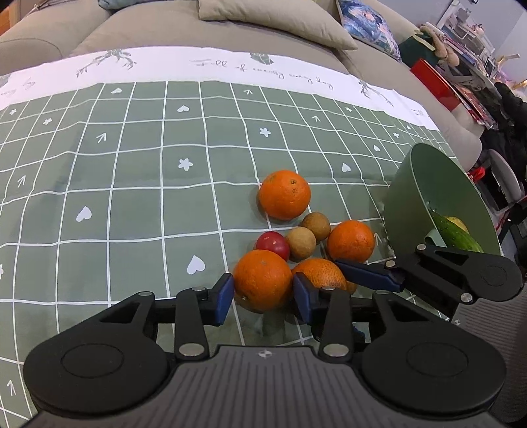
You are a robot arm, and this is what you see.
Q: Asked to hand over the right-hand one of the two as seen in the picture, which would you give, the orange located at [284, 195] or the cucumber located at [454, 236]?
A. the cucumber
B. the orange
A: A
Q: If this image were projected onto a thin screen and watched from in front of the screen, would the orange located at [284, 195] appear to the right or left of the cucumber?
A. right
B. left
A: B
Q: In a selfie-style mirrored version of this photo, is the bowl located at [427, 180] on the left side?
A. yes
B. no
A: A
